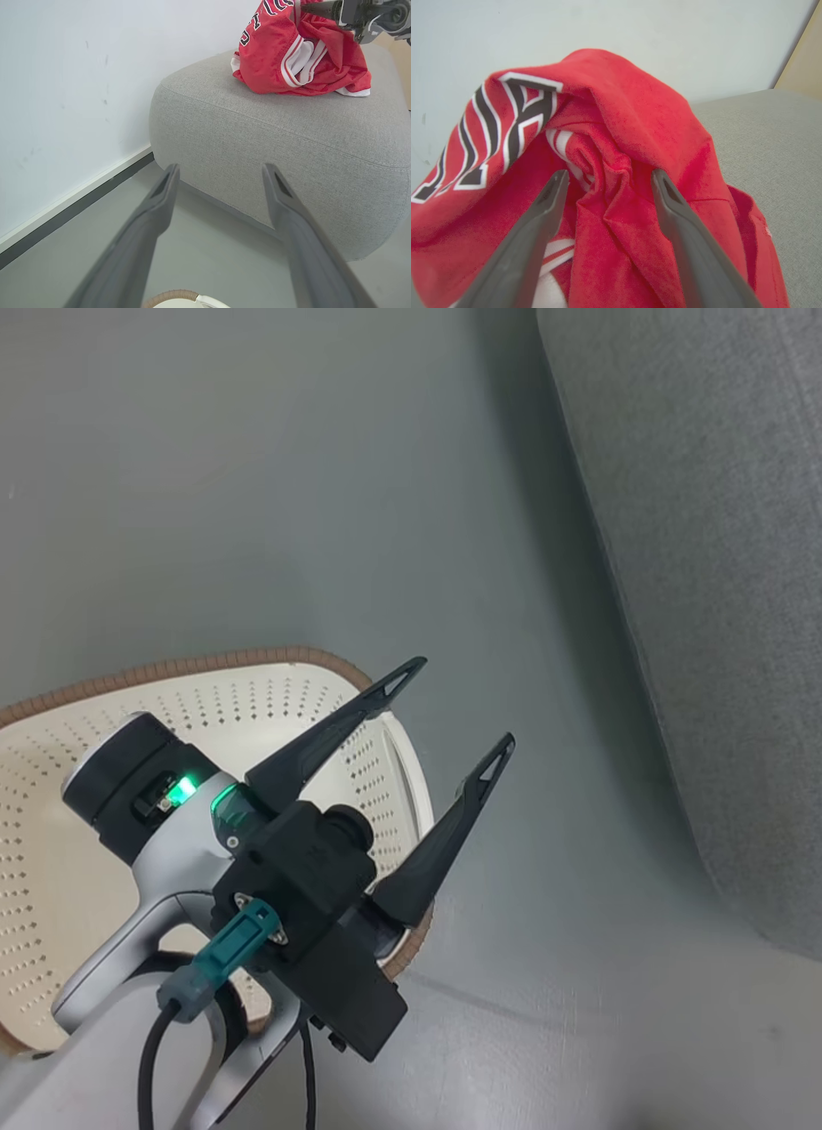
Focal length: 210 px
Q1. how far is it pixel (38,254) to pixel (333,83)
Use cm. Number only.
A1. 70.1

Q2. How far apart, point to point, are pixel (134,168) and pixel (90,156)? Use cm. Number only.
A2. 15.2

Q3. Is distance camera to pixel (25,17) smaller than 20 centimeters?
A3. no

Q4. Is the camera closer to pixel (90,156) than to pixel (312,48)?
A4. no

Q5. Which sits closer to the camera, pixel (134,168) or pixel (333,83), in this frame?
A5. pixel (333,83)

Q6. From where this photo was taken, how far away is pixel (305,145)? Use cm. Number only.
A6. 32.2

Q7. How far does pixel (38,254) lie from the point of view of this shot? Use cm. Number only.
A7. 47.6

